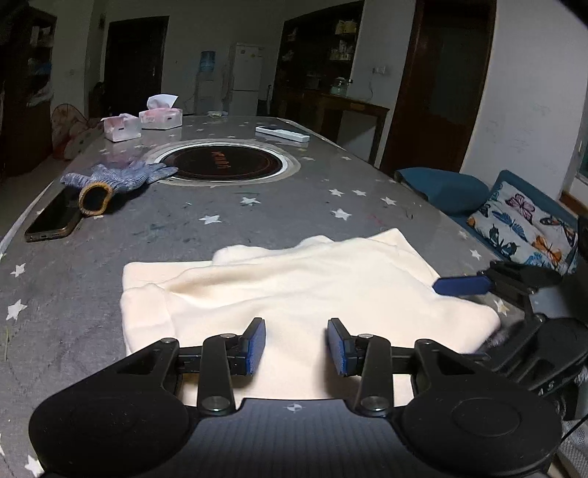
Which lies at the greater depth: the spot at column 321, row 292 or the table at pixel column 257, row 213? The table at pixel column 257, row 213
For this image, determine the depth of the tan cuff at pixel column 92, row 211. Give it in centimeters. 26.6 centimeters
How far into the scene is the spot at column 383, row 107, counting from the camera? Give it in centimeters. 222.6 centimeters
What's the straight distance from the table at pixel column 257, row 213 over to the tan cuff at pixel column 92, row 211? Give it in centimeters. 21.4 centimeters
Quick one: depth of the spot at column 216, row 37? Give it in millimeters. 3341 millimeters
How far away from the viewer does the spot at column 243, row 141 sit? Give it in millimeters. 617 millimeters
